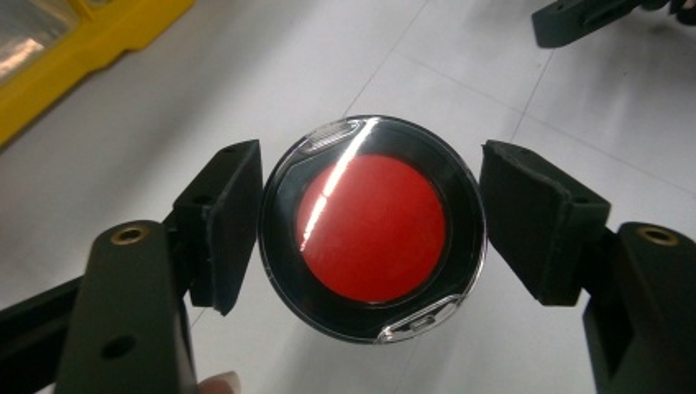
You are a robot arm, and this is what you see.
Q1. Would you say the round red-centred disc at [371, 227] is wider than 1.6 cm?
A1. Yes

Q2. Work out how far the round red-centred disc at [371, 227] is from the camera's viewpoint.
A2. 8.9 cm

